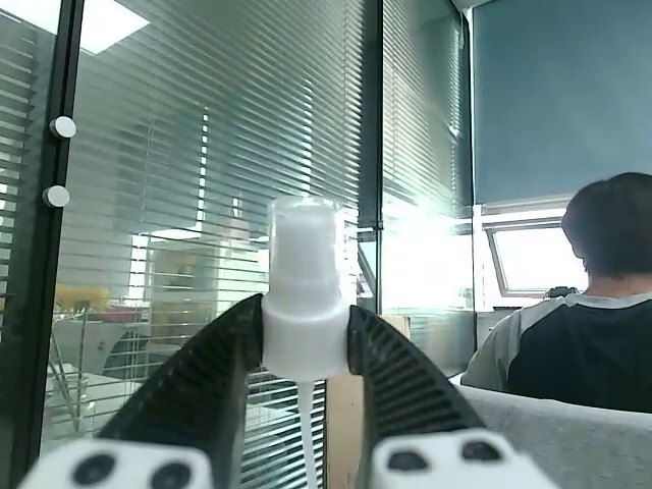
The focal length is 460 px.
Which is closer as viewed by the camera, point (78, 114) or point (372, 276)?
point (78, 114)

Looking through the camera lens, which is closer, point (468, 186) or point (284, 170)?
point (284, 170)

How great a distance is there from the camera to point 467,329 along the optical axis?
5.876ft

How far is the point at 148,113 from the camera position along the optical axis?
0.856m

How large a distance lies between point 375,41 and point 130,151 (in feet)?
3.213

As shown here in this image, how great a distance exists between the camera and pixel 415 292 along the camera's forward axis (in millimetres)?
1531

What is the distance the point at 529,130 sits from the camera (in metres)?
1.883

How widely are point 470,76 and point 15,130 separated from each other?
1.831 metres

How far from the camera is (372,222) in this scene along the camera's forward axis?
1.382 meters

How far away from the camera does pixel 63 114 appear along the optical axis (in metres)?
0.734

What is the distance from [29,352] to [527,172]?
176.3 cm

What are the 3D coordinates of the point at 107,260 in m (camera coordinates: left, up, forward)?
(0.378, -0.026, 0.769)

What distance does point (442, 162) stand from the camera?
177.6 centimetres

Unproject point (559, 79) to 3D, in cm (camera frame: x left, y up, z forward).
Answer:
(-90.1, 65.9, 184.3)

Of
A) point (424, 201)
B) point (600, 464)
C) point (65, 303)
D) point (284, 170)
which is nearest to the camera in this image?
point (600, 464)

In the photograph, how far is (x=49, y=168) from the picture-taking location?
0.717m

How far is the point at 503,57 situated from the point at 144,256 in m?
1.782

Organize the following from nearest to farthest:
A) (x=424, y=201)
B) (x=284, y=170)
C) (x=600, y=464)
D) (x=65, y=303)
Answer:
(x=600, y=464) → (x=65, y=303) → (x=284, y=170) → (x=424, y=201)

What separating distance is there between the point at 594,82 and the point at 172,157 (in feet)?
5.377

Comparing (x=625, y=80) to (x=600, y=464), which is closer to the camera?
(x=600, y=464)

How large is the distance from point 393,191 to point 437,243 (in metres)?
0.313

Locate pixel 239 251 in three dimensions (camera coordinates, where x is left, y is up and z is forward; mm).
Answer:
(205, -13, 996)

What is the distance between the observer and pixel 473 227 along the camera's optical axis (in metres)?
1.924
